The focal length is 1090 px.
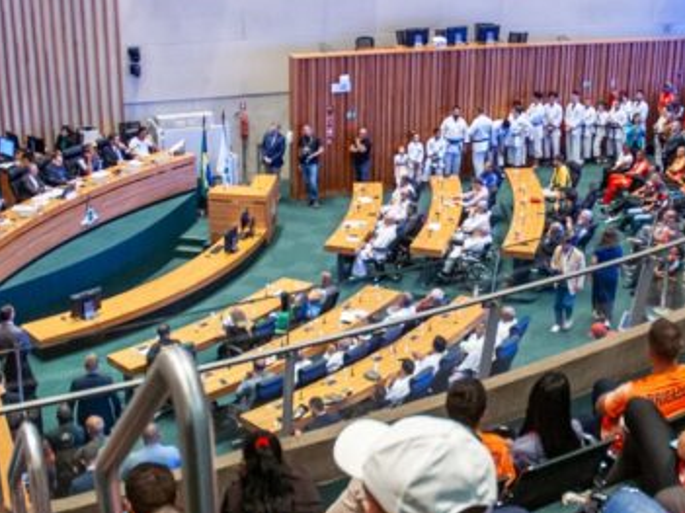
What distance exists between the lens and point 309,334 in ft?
24.6

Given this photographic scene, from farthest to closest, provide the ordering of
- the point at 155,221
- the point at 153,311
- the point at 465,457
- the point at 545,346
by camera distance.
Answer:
the point at 155,221, the point at 153,311, the point at 545,346, the point at 465,457

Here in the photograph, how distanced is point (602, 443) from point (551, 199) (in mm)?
12385

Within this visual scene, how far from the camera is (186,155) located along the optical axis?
16.0 m

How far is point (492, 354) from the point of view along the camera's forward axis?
5.72 metres

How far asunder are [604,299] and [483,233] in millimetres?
7637

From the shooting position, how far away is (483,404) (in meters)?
3.92

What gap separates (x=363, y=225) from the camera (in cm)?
1502

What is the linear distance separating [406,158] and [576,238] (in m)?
9.22

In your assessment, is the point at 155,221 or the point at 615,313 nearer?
the point at 615,313

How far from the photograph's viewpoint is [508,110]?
64.8 feet

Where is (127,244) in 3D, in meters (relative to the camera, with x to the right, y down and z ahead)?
(-2.60, -0.14, 13.93)

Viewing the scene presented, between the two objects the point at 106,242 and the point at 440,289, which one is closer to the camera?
the point at 440,289

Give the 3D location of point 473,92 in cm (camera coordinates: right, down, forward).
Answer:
(235, -295, 1950)

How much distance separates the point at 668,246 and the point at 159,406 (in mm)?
5140

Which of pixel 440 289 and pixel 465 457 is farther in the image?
pixel 440 289

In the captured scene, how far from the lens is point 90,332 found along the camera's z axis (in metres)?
9.80

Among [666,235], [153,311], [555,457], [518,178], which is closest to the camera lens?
[555,457]

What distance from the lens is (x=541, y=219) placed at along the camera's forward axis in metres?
15.2

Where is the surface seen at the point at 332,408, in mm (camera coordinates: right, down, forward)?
(-44, 789, 5710)

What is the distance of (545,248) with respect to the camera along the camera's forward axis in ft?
27.4

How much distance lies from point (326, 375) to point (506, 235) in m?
9.54

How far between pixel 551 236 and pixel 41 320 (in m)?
5.31
